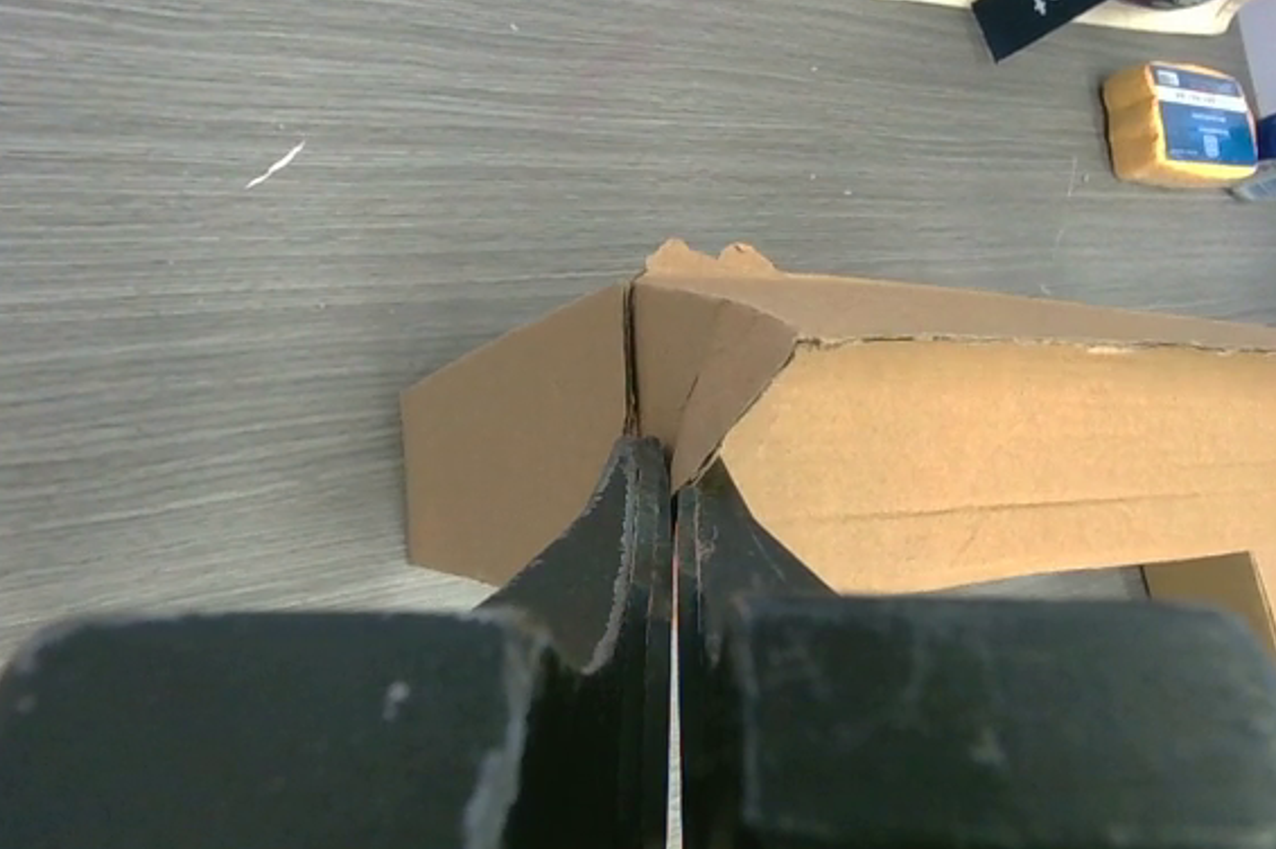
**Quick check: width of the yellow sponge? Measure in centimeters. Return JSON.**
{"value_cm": 7.2}

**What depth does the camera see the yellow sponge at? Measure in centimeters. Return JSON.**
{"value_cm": 53.2}

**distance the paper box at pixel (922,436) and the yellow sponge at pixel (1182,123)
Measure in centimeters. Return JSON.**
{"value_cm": 44.2}

